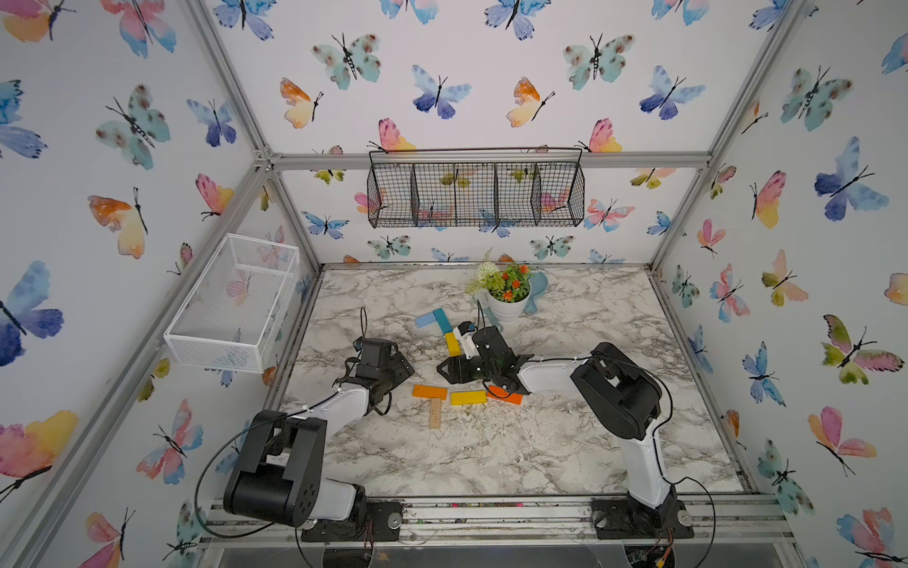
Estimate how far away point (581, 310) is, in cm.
112.5
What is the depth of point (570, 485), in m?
0.806
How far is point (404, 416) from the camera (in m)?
0.903
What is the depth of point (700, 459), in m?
0.840
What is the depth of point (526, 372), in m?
0.712
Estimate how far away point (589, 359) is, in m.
0.589
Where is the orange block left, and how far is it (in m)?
(418, 390), 0.938 m
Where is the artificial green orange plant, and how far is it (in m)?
(511, 284), 0.984 m
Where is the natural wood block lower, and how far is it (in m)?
(434, 420), 0.883 m
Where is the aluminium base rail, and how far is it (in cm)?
(642, 521), 65.2 cm
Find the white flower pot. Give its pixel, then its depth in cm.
(509, 312), 103.6 cm
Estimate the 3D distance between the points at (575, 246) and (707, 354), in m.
0.505
